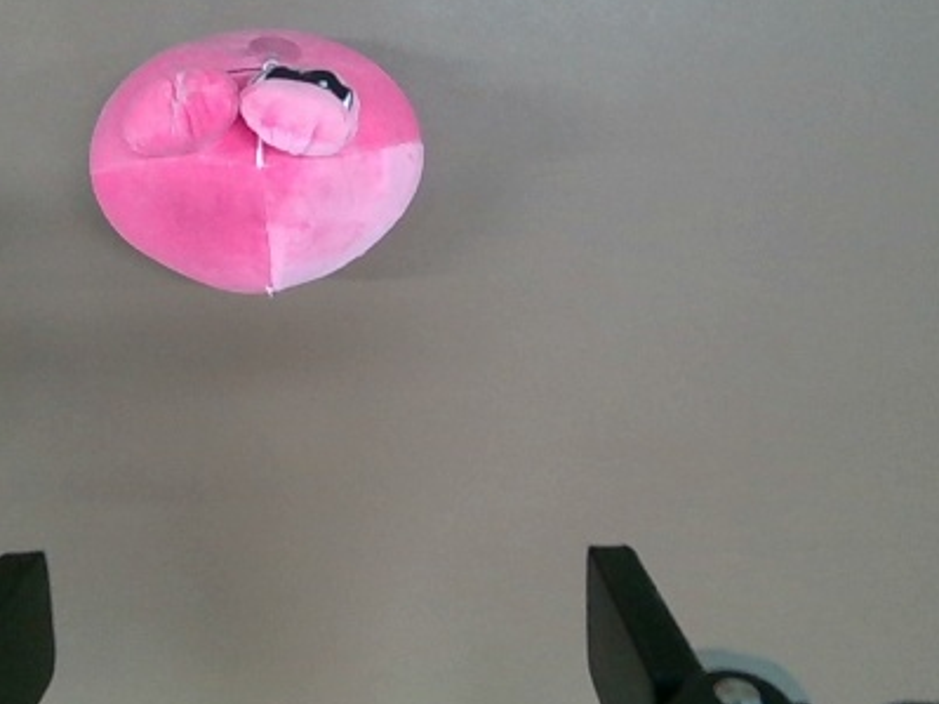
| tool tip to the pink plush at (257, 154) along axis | 29.4 centimeters |
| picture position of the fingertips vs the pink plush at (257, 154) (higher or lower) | Lower |
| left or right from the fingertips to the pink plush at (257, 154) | Left |
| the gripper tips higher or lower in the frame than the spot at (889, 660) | Higher |
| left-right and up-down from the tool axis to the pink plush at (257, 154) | Left: 4.6 centimeters / up: 6.6 centimeters |
